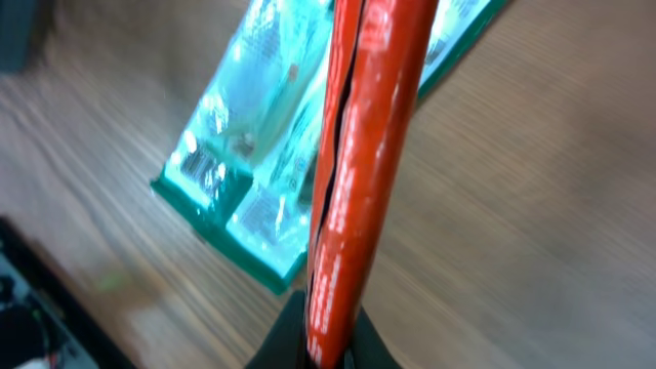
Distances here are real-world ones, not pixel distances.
Quick check: how far is pixel 453,140 from pixel 279,219? 127 millimetres.
Is the gap between the camera and pixel 642,87 smaller than 89 millimetres? True or false? False.
Is it the case that pixel 279,219 is closer to the camera than pixel 473,167? True or false? False.
Guess how far pixel 409,263 is from the lens. 217 millimetres.
Need the closer of pixel 453,140 and pixel 228,344 to the camera. Pixel 453,140.
Is pixel 414,331 at less than 500 millimetres from the camera? True or false? True.
